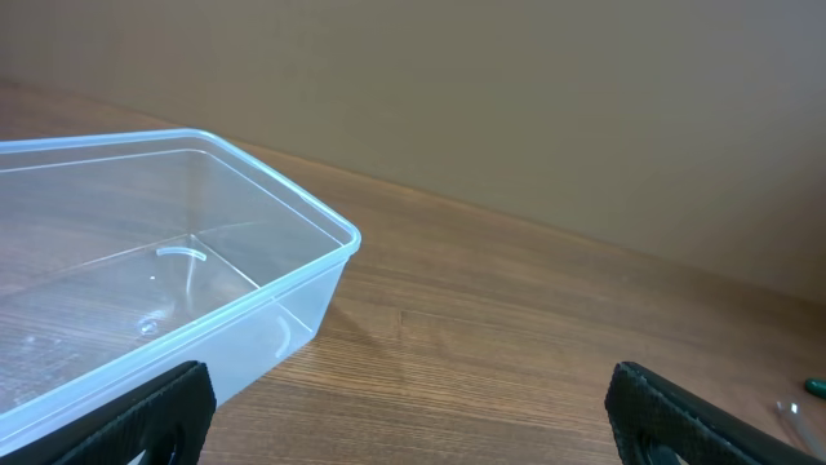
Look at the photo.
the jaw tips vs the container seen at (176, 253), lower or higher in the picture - Lower
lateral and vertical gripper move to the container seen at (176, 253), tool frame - Left 20.0 cm, then down 9.8 cm
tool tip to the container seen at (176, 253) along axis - 23.6 cm
